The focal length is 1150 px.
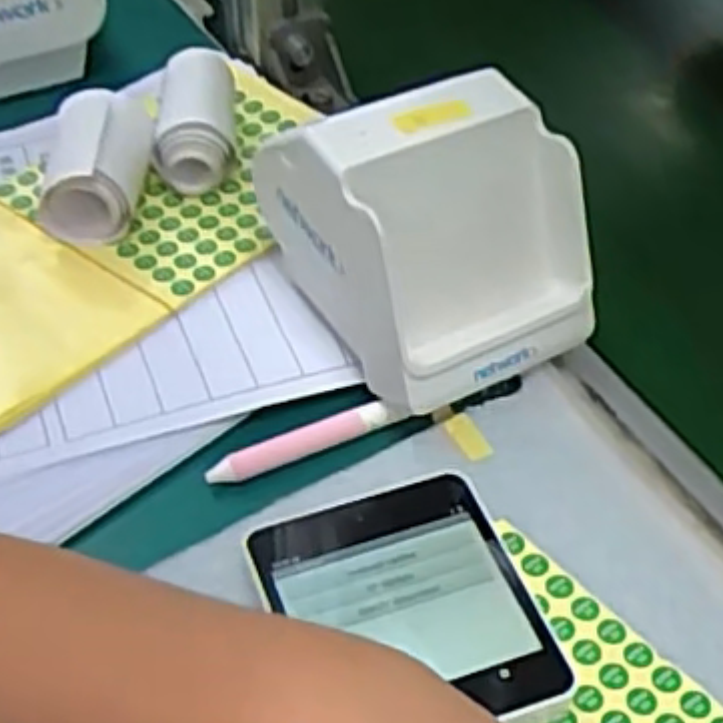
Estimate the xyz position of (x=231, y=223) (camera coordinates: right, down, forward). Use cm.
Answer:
(-5.8, -6.1, 51.8)

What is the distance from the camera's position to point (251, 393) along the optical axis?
452 mm

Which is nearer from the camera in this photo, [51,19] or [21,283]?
[21,283]

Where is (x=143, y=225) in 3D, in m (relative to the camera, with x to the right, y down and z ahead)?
(-0.096, -0.059, 0.513)

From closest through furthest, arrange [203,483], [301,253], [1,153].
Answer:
1. [203,483]
2. [301,253]
3. [1,153]

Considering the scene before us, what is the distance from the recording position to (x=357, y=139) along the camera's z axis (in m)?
0.42

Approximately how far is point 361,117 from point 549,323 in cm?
10.6

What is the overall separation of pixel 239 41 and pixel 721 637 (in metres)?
0.40

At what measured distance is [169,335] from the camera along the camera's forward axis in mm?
475

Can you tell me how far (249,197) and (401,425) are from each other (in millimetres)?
150

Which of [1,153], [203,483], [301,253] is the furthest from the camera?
[1,153]

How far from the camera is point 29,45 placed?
0.58 metres

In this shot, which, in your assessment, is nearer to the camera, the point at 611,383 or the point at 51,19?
the point at 611,383

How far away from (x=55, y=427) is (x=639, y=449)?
0.23 meters

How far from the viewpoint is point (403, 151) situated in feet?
1.38

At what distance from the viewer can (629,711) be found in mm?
362

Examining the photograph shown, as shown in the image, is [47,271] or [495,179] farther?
[47,271]

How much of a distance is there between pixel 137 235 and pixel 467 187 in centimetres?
15.5

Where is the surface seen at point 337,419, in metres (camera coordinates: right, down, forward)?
(-0.009, 0.023, 0.447)

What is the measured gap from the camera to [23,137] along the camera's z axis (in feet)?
1.87

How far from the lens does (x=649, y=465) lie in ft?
1.46

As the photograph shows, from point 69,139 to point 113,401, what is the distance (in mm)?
176

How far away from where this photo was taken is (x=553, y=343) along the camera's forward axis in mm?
455
